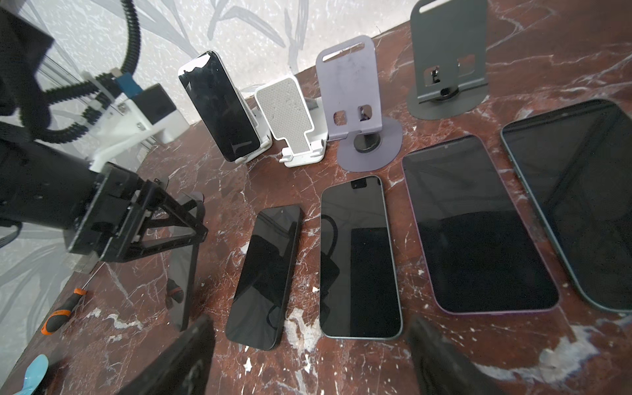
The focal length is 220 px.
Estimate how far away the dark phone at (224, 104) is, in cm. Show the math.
Actual size ≈ 7.2 cm
Edges: (201, 117), (240, 96)
Size in pixels = √((240 - 201)² + (117 - 96)²) = 44 px
Distance = focal length · actual size / size in pixels = 220 · 7.2 / 44 = 36.0 cm
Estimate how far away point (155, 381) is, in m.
0.06
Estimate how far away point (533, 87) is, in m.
0.22
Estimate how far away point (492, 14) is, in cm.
29.2
